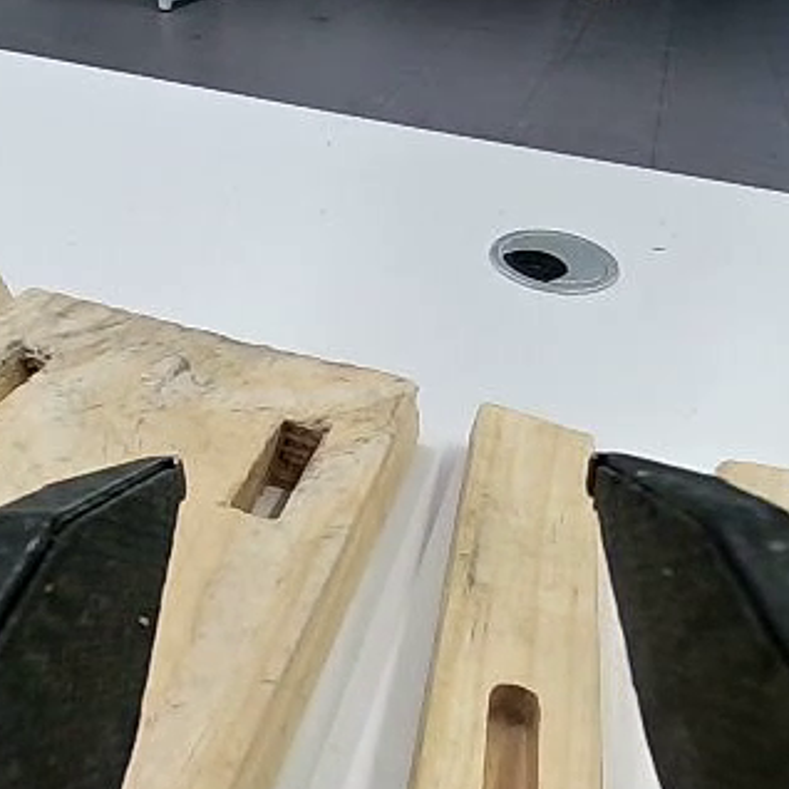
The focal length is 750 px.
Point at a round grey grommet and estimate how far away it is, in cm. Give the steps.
Pixel: (557, 261)
Opposite edges: (489, 253), (620, 270)
Size in pixels = sqrt((620 - 489)^2 + (270 - 253)^2) = 132 px
Actual size ≈ 6.0 cm
Distance from the camera = focal length * actual size / size in pixels = 750 * 6.0 / 132 = 34.1 cm
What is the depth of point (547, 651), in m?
0.166
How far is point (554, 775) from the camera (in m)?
0.145
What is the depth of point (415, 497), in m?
0.229
